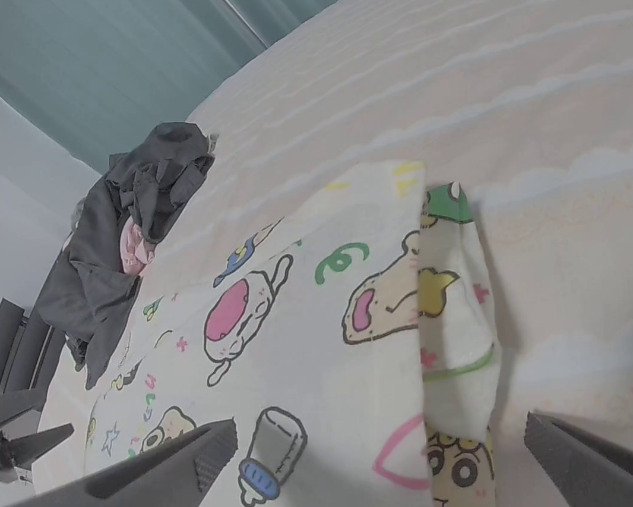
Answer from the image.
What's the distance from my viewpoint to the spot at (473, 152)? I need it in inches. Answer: Relative to the camera, the spot at (473, 152) sits at a depth of 5.8 inches.
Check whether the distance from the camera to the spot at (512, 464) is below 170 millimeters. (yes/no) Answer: yes
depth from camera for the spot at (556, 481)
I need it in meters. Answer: From the lens, the spot at (556, 481) is about 0.053 meters away.
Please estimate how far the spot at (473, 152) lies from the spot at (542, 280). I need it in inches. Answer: From the spot at (473, 152) to the spot at (542, 280) it is 3.3 inches.
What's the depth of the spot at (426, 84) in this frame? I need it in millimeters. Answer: Measured from the camera, the spot at (426, 84) is 216 millimeters away.
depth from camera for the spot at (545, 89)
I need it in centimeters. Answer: From where the picture was taken, the spot at (545, 89) is about 13.6 centimeters away.
